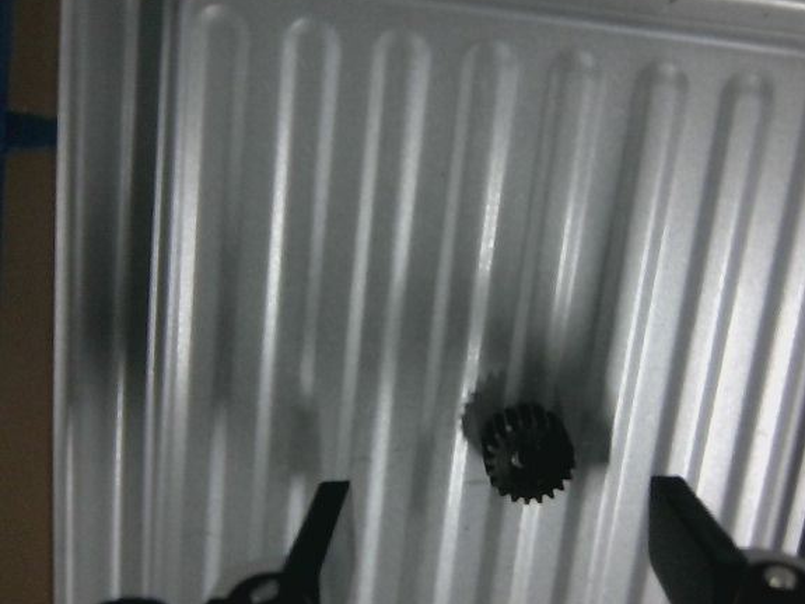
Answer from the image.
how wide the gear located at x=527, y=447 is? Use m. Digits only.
0.021
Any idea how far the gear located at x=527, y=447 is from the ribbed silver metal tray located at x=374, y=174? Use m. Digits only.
0.073
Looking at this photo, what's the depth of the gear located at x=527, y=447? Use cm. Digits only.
15.3
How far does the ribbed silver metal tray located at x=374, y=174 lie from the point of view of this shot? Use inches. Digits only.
6.0
